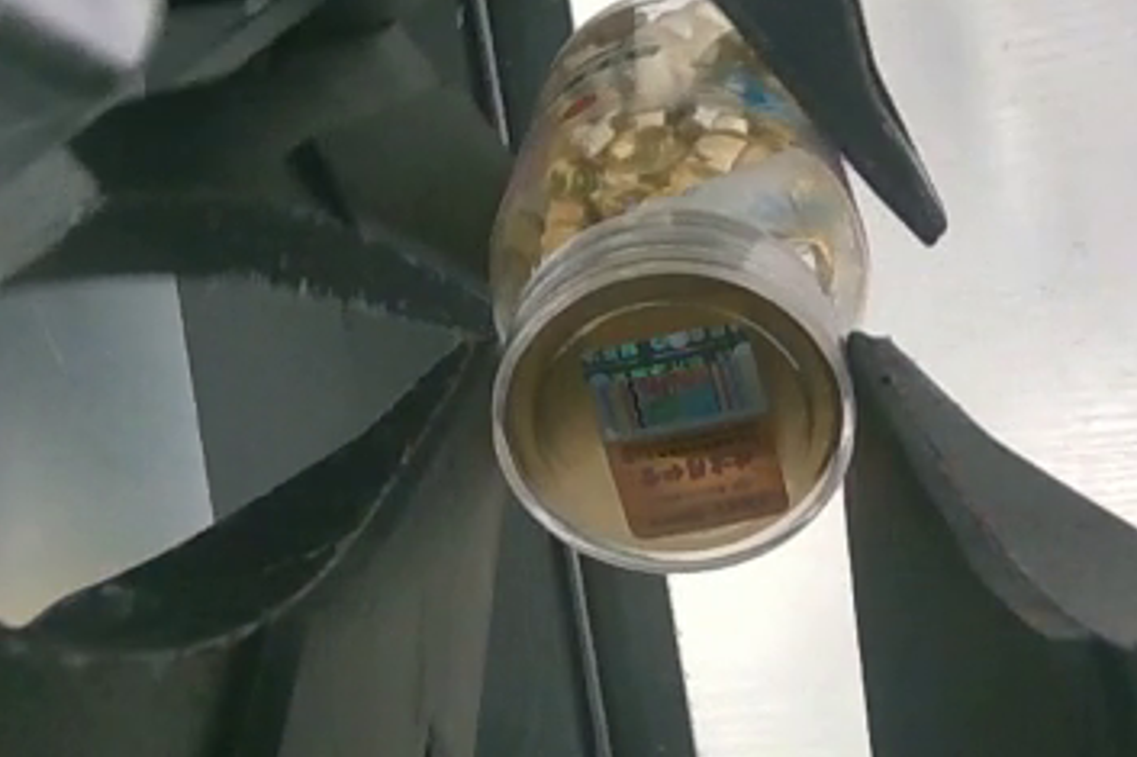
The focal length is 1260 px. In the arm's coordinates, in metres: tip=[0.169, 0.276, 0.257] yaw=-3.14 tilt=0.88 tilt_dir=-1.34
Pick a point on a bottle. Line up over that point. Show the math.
Bottle: pixel (681, 230)
Spot straight below the gripper: (678, 361)
Offset right in the picture: about 0.001 m
Offset up in the picture: about 0.015 m
Picture right, in the arm's axes = (cos(yaw), sin(yaw)) = (cos(-3.14), sin(-3.14)) = (-1.000, -0.002)
Picture up, in the arm's axes = (-sin(yaw), cos(yaw)) = (0.002, -1.000)
Move = offset right * picture right + offset up * picture up = 0.001 * (-1.000, -0.002) + 0.015 * (0.002, -1.000) = (-0.001, -0.015) m
Target = tip + move = (0.169, 0.276) + (-0.001, -0.015) = (0.168, 0.261) m
Distance to move = sqrt((-0.001)^2 + (-0.015)^2) = 0.015 m
Lined up to begin with (within 0.02 m)? 0.015 < 0.02, so yes
